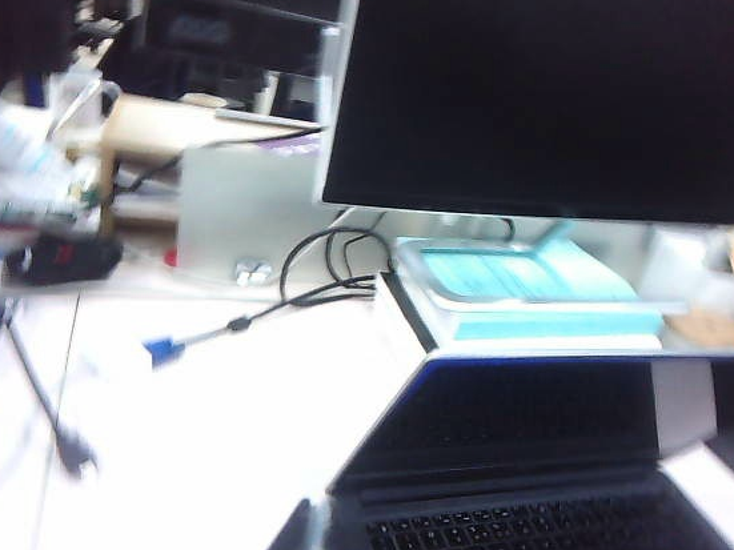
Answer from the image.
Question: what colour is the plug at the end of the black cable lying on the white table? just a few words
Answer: it's blue

Question: How distant is the spot @ (538, 410) from the keyboard deck @ (552, 542)?
Answer: 14.4 cm

Question: Check whether the distance from the camera to the keyboard deck @ (552, 542) is below 20 cm.
Answer: No

Question: Who is nearer to the camera, point (524, 148) or the spot @ (538, 410)?
Answer: The spot @ (538, 410)

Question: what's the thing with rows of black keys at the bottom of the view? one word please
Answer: laptop

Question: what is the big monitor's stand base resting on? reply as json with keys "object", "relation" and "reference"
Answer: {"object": "monitor stand base", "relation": "on", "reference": "stack of books"}

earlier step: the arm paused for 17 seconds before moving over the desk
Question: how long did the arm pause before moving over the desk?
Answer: it paused for 17 seconds.

